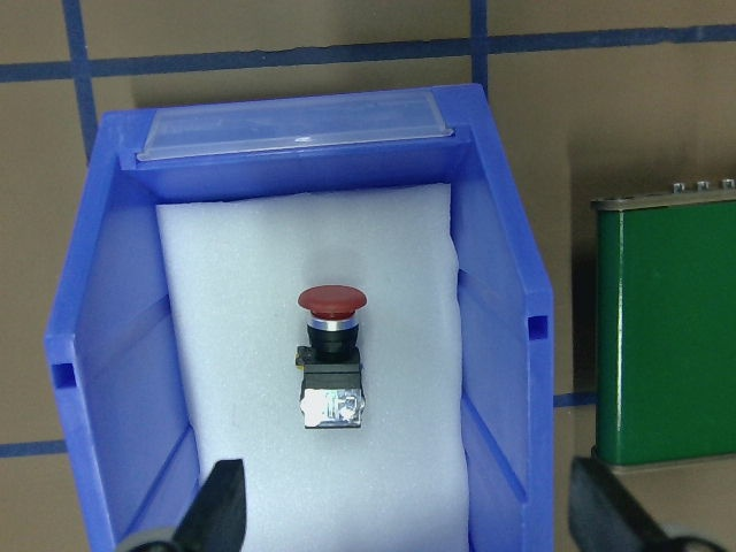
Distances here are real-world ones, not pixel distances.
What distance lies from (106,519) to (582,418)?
307mm

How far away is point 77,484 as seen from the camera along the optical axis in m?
0.218

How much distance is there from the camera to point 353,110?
0.279 metres

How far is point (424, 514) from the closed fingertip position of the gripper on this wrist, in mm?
216

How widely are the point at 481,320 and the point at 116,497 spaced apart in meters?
0.190

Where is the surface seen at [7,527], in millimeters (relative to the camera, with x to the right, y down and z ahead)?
(-253, 173, 368)

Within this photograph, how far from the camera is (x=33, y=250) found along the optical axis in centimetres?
33.2

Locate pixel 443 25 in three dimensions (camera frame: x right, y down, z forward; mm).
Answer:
(44, -153, 323)

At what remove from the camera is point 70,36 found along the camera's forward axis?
30.9 cm

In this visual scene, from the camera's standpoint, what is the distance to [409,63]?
326 millimetres

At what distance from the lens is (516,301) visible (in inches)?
8.83

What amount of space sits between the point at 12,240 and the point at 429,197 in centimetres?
25.8

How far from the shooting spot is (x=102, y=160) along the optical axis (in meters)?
0.259

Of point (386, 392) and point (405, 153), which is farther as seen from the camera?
point (386, 392)

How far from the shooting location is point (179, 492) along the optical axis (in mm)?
300

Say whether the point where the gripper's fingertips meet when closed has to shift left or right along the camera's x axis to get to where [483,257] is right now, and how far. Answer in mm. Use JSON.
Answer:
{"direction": "right", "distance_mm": 44}

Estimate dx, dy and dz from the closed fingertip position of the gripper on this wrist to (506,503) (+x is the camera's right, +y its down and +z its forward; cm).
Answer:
(5.3, 5.1, 9.6)

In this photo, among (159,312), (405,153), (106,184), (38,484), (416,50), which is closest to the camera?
(106,184)

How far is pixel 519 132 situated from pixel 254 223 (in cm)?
17.5

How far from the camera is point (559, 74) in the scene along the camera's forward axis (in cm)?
33.4

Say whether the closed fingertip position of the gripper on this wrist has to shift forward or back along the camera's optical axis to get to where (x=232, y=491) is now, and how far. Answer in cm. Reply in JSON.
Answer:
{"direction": "back", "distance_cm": 2.8}

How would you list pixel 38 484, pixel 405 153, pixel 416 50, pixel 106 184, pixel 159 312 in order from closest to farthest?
pixel 106 184 < pixel 405 153 < pixel 159 312 < pixel 416 50 < pixel 38 484

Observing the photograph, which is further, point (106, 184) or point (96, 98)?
point (96, 98)

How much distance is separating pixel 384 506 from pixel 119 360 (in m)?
0.197

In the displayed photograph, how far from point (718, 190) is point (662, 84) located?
9.3 cm

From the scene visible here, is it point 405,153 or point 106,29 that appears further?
point 106,29

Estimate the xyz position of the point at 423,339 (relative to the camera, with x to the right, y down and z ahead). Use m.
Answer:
(0.033, 0.038, 0.329)
